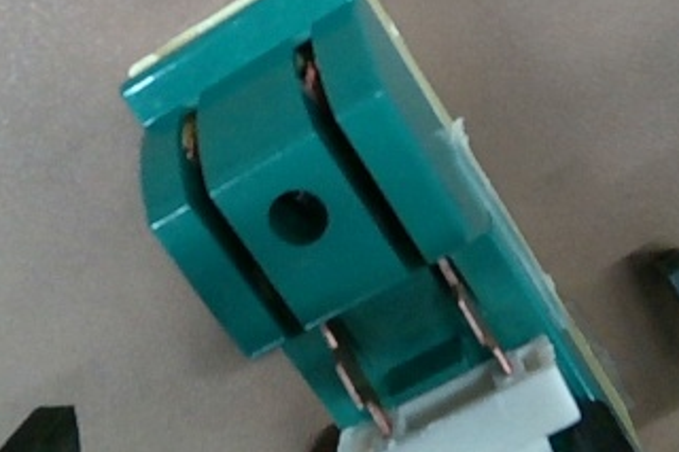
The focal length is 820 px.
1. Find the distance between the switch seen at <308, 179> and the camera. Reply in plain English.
The distance between the lens and the switch seen at <308, 179> is 116 mm.
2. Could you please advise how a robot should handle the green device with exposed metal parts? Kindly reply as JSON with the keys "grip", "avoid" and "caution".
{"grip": "Hold the green casing gently but firmly by its outer sides", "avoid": "Do not touch or press on the exposed copper-coloured metal", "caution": "Make sure it is disconnected from any power before touching it"}
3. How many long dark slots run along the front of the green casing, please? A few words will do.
Two long slots
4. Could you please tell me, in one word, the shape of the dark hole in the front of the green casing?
Round
